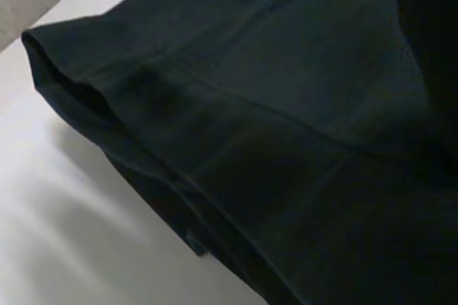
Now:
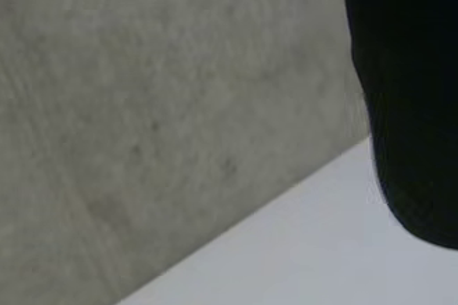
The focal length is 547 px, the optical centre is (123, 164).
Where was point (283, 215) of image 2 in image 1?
out of view
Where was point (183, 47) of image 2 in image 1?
out of view
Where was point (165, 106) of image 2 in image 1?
out of view
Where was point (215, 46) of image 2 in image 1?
out of view
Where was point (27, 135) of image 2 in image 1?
out of view
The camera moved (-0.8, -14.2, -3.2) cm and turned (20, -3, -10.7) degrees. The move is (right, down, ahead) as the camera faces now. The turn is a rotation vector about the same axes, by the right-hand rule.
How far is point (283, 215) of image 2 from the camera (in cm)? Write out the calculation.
In image 1: out of view, so can't triangulate
Estimated depth ~ 69.2 cm
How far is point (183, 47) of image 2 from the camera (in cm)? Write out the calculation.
In image 1: out of view, so can't triangulate
Estimated depth ~ 69.8 cm
